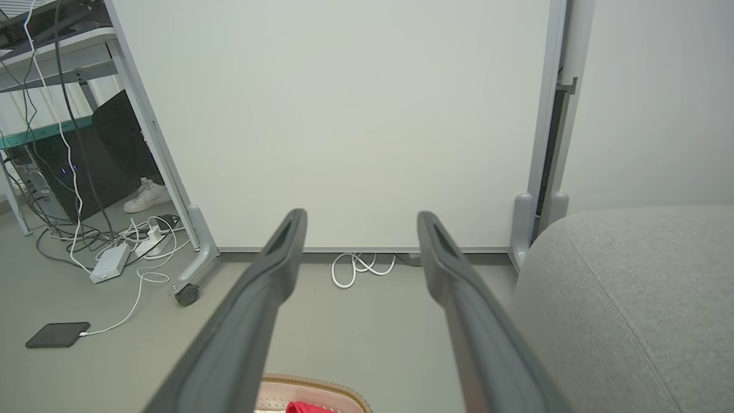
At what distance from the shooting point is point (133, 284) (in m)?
0.945

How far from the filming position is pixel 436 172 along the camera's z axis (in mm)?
694

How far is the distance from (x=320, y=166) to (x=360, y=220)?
0.622ft

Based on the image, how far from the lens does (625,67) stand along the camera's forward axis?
51.8cm

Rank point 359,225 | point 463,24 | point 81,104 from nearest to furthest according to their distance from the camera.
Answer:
point 463,24 → point 359,225 → point 81,104

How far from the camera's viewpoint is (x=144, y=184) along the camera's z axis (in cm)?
162.9

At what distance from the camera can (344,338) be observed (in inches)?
26.30

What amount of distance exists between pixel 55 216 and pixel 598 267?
215.3cm

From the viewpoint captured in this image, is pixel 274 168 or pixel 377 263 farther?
pixel 377 263

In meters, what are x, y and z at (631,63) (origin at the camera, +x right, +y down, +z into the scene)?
(0.521, -0.277, 0.513)

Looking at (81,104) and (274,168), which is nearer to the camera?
(274,168)

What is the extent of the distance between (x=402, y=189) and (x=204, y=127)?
0.551 m

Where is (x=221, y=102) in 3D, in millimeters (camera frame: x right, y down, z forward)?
(-358, -259, 701)

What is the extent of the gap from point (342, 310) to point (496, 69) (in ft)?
2.202

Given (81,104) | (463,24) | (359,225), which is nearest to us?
(463,24)

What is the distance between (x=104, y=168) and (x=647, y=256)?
7.014 ft

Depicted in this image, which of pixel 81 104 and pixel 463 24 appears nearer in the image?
pixel 463 24

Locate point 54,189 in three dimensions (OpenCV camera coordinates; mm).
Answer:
(-1513, -82, 1299)

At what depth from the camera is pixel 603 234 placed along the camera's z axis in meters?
0.350

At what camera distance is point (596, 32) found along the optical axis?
0.502 metres

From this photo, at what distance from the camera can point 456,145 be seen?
0.654 metres

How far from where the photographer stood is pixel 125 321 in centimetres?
79.7

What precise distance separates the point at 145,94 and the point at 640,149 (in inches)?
47.51
